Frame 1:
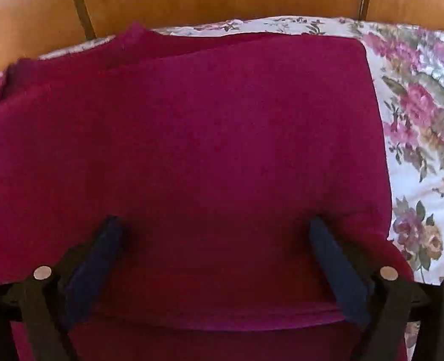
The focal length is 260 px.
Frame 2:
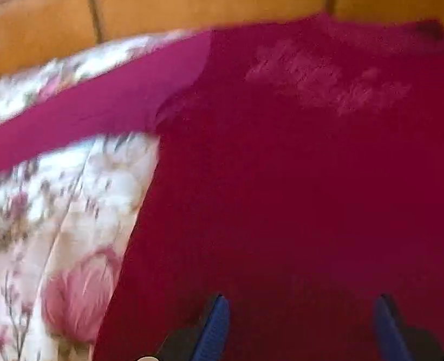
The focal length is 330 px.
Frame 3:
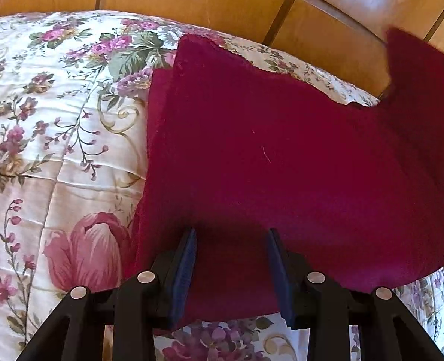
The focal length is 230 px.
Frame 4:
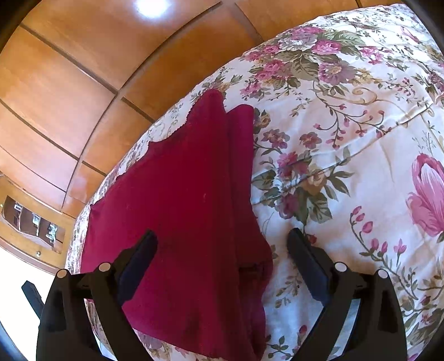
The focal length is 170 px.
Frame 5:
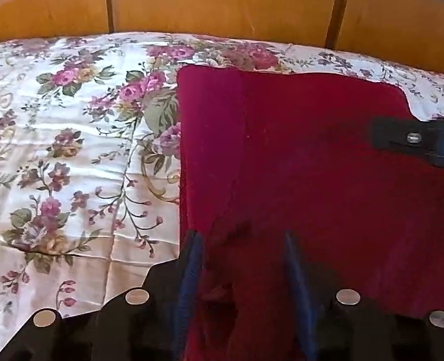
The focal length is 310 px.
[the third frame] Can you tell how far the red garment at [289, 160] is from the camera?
17.4 cm
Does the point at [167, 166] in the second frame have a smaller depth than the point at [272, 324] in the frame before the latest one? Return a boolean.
false
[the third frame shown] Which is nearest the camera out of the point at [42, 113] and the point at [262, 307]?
the point at [262, 307]
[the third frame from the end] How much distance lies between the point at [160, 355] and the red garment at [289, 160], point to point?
16.0 cm
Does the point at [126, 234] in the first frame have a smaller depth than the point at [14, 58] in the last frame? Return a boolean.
true
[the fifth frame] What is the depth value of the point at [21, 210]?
21.0 cm
